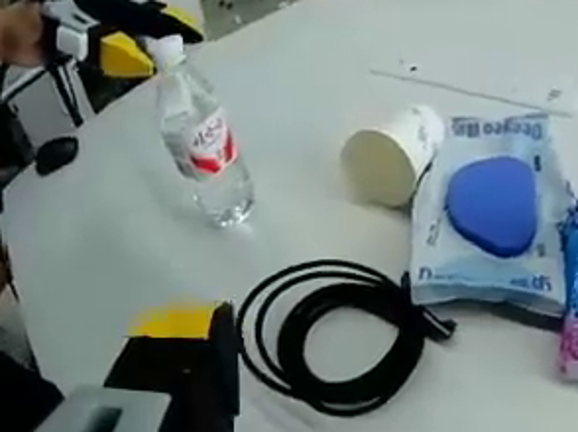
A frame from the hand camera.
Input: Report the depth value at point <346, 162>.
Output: 0.368 m
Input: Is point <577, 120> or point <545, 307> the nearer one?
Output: point <545, 307>
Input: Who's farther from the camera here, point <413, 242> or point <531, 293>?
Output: point <413, 242>
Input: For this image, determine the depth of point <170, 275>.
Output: 0.392 m
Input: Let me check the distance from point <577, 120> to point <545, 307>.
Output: 0.260 m
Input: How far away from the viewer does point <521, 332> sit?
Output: 0.241 m
